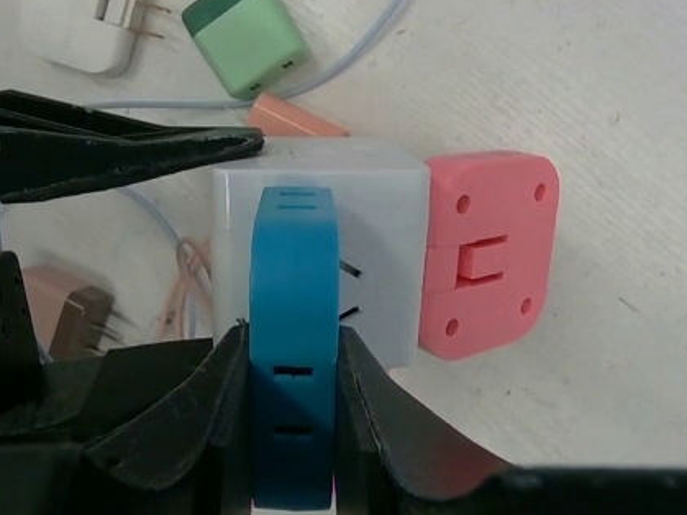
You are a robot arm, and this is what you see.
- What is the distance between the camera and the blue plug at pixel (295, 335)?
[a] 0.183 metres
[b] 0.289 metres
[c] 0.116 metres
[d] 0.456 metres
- [c]
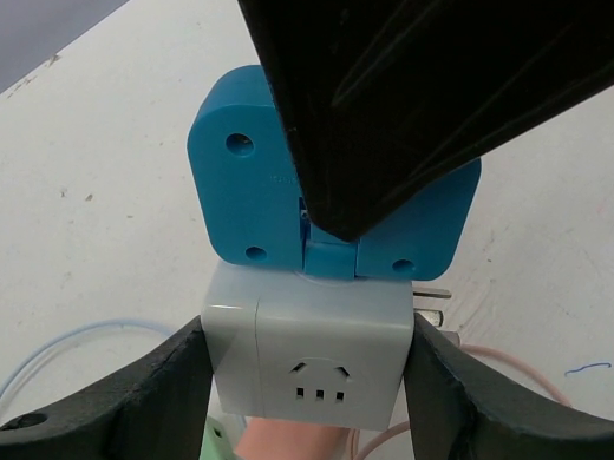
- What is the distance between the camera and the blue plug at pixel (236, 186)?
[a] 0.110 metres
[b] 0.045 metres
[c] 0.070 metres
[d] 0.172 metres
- [a]
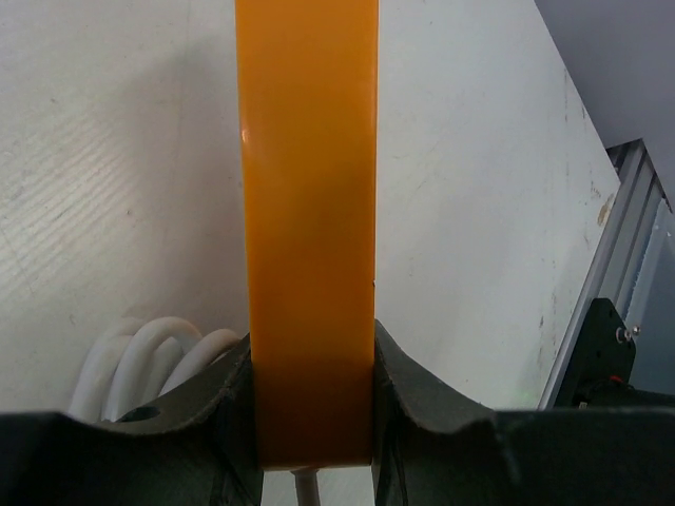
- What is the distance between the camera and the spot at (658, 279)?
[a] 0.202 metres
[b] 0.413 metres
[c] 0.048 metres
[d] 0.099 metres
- [b]
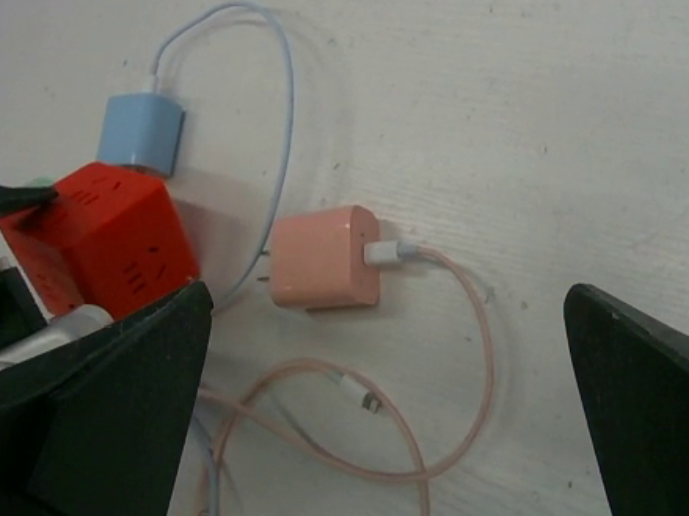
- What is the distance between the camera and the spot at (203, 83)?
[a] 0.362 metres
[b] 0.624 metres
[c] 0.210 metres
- [a]
